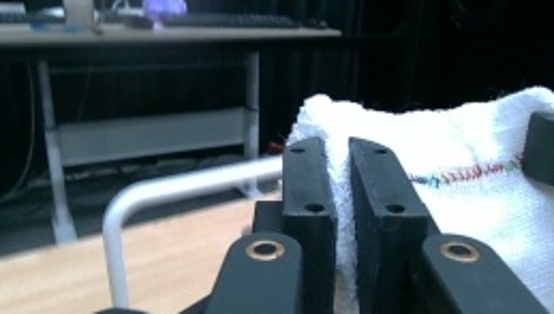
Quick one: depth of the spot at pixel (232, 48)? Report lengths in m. about 1.22m
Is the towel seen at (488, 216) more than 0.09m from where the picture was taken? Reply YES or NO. YES
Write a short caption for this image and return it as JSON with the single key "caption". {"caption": "Black gripper fingers at a white cloth with colored stitching"}
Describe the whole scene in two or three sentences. In the foreground, the black fingers of a gripper are at a white cloth with red and blue-green stitching, and another dark piece touches the cloth at the right edge. A pale bent bar stands beside them over a light wood surface. Behind is a desk with a metal frame and some blurry items on top, against a dark background.
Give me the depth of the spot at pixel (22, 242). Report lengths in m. about 1.62m
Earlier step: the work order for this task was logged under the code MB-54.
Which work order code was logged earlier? The work order code logged earlier was MB-54.
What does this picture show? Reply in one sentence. A black robotic gripper is at a white cloth with a line of colored stitching, next to a pale bent bar above a light wooden surface.
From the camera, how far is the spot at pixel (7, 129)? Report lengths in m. about 1.82m
